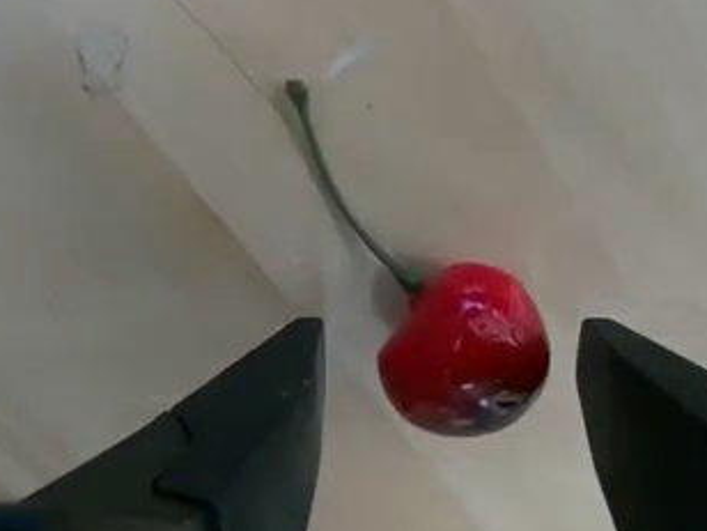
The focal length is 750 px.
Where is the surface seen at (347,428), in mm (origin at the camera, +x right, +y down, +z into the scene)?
(-1, 29, 135)

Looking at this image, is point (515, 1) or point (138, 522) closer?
point (138, 522)

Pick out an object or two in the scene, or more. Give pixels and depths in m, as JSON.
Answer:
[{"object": "desk", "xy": [3, 152], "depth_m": 0.115}, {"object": "cherry", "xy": [464, 348], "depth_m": 0.101}]

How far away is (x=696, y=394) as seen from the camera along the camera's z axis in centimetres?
7.8

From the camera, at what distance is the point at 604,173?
113 mm

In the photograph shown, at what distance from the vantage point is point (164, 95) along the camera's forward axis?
0.110 metres

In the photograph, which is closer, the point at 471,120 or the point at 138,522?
the point at 138,522

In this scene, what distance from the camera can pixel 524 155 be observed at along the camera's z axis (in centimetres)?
11.2

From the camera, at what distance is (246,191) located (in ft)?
0.382

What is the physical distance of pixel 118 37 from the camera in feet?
0.349

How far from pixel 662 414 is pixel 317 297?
0.061 meters

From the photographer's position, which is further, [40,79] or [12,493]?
[12,493]

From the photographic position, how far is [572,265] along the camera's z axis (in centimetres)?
12.0

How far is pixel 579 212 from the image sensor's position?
11.6 cm

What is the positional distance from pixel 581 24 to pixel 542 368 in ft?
0.164

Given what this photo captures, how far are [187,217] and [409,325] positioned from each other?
4.0 centimetres

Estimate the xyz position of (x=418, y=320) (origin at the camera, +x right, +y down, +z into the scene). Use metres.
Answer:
(0.009, 0.008, 0.105)
